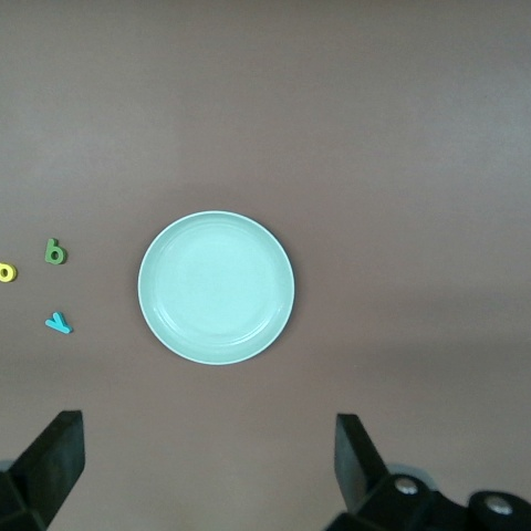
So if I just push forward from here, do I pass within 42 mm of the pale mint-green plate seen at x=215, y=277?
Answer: Yes
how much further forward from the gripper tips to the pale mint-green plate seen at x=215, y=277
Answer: 40.0 cm
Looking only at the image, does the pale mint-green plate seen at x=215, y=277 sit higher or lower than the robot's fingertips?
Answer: Higher
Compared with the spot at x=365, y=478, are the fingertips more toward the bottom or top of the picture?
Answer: Top
